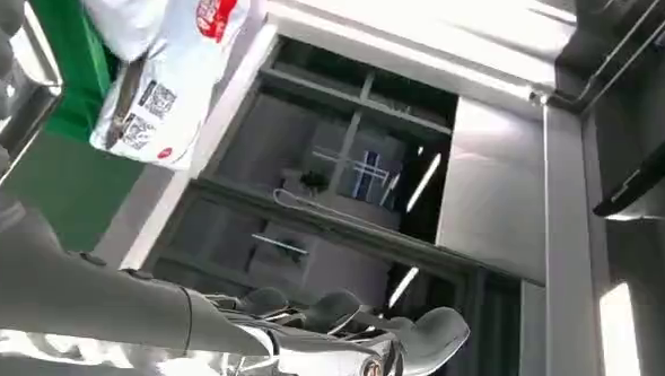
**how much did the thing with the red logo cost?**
can't tell from the photo

**Looking at this photo, what's the depth of the point at 35,113? Use m.**
About 0.45 meters.

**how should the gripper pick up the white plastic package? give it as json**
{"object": "white plastic package", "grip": "gentle but firm", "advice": "grab a good fold of the plastic, lift slowly and avoid tearing it"}

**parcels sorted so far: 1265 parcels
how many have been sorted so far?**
1265 parcels

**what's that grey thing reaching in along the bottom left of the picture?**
it's a robotic hand with grey fingers.

**Compute the depth of the parcels near 167,27 in camera coordinates. Use m.**
The depth is 0.47 meters.

